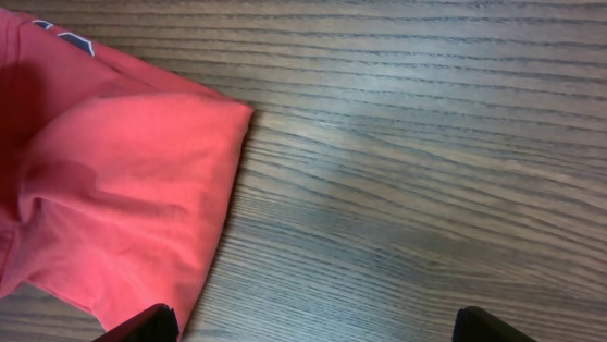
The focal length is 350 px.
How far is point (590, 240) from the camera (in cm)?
21.3
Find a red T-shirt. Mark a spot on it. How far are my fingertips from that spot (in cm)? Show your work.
Where the fingertips would meet: at (313, 324), depth ~ 9.5 cm
Red T-shirt: at (106, 139), depth ~ 23.6 cm
Forward = object depth - fingertip depth = 23.6 - 9.5 = 14.1 cm
Right of the fingertips ~ -14.0 cm
Down from the fingertips ~ -7.2 cm
Distance = sqrt(forward**2 + right**2 + down**2) = sqrt(14.1**2 + (-14.0)**2 + (-7.2)**2) = 21.1 cm
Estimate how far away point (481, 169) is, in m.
0.22
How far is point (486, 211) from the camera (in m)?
0.22
